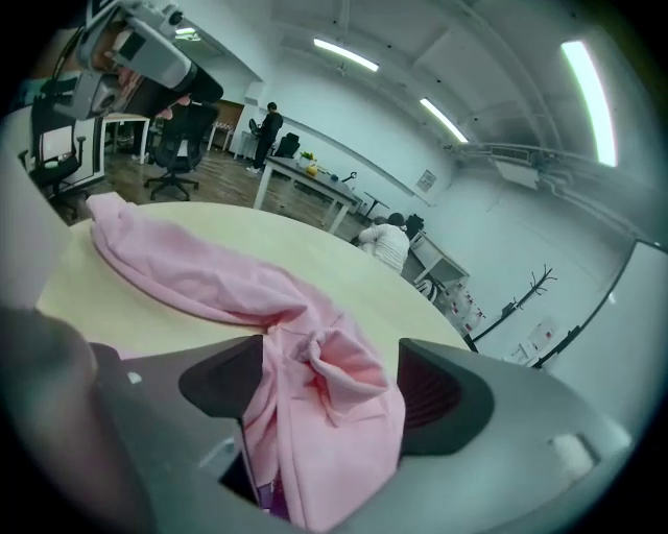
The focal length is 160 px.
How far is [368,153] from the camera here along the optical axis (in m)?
3.580

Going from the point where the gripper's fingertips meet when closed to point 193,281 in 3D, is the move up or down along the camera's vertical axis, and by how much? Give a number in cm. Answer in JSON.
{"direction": "up", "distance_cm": 3.4}

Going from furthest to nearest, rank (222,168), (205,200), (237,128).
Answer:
(237,128)
(222,168)
(205,200)

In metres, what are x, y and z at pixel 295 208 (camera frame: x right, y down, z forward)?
(-0.602, -0.922, 2.592)

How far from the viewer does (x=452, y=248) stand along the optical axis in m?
3.057

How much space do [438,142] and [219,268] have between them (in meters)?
5.383

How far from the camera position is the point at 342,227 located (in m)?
2.978

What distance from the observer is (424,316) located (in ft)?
1.234

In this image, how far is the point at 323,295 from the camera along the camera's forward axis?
21.4 cm

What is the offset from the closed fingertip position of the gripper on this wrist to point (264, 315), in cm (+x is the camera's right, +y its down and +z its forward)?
(-6.0, 0.1, 4.2)

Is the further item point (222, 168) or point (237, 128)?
point (237, 128)

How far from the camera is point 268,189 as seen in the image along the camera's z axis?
2682 millimetres

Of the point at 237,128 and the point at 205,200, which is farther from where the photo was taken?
the point at 237,128

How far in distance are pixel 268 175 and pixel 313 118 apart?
11.510 feet

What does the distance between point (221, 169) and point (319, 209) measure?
2117 millimetres

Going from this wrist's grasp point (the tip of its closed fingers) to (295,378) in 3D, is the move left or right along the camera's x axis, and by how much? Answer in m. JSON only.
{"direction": "left", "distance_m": 0.022}

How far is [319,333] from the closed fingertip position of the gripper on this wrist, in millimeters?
19

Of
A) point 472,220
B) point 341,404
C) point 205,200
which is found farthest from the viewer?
point 472,220

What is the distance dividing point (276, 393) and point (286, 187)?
3.749 m

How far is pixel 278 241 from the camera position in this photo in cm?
30.3

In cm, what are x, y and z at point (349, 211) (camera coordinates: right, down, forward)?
(49.3, -138.5, 417.9)

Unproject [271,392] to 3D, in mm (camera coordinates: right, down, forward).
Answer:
(-47, 104, 99)

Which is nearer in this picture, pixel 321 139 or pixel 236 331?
pixel 236 331

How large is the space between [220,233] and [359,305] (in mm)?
276

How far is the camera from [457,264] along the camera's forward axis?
239.5 cm

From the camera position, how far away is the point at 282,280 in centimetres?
21.0

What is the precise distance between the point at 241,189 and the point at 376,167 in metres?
3.375
